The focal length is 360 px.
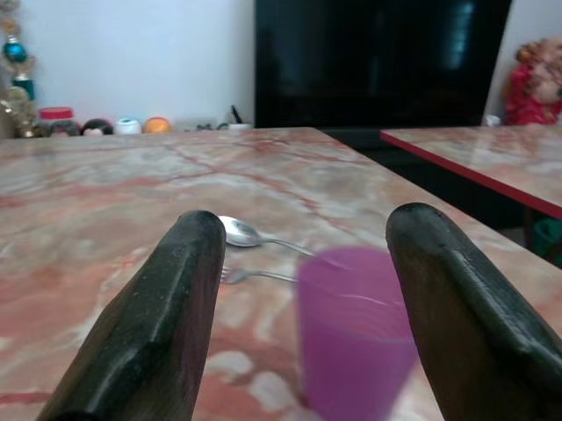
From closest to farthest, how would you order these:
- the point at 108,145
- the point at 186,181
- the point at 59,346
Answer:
the point at 59,346 → the point at 186,181 → the point at 108,145

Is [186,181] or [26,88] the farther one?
[26,88]

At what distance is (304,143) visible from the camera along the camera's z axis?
87.1 cm

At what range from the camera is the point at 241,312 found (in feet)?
0.956

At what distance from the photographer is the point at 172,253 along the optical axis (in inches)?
2.92

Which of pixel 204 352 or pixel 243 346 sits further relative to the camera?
pixel 243 346

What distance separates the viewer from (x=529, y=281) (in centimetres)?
33.9

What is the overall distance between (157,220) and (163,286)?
417mm

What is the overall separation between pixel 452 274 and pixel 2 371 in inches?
11.67

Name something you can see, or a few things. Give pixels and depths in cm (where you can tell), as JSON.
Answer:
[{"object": "cup", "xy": [356, 329]}, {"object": "spoon", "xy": [239, 231], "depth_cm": 41.9}]

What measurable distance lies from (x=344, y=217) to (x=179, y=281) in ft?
1.358

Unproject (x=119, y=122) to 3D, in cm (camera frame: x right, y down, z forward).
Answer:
(-58.5, -31.4, 127.1)

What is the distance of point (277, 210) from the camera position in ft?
1.592

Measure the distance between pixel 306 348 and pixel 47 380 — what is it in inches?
6.87

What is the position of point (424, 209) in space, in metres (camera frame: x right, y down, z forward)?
(0.038, 0.000, 0.096)

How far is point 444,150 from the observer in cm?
81.5

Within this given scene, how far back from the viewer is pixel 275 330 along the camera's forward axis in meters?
0.274

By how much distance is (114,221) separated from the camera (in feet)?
1.490
